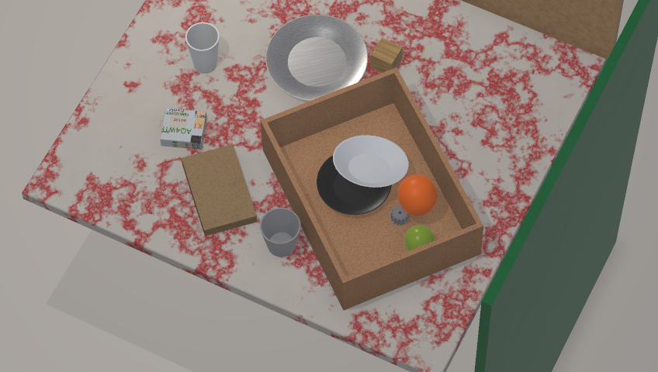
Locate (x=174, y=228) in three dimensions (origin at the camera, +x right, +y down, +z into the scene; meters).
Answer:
(-0.309, 0.085, 4.656)

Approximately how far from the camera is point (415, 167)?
4.714m

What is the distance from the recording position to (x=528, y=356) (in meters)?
4.835

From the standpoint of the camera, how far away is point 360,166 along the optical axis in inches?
183.91

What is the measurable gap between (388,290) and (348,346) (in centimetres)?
82.7

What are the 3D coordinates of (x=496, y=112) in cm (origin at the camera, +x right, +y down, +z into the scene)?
(34.4, -15.1, 477.8)

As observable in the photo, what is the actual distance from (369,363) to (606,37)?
104.0 cm

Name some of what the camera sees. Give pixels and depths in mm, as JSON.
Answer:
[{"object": "box", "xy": [183, 129], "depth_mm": 4736}, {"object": "cup", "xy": [203, 46], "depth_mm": 4831}]

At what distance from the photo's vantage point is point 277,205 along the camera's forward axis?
4.678 m

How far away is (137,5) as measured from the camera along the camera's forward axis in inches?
230.20

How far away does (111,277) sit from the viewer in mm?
5475

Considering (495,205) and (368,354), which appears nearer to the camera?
(495,205)

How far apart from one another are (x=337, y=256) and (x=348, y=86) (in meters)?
0.347

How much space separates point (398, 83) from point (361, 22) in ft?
0.837

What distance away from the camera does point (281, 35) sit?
4856mm

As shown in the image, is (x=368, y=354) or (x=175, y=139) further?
(x=368, y=354)

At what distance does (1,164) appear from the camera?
5.628 metres
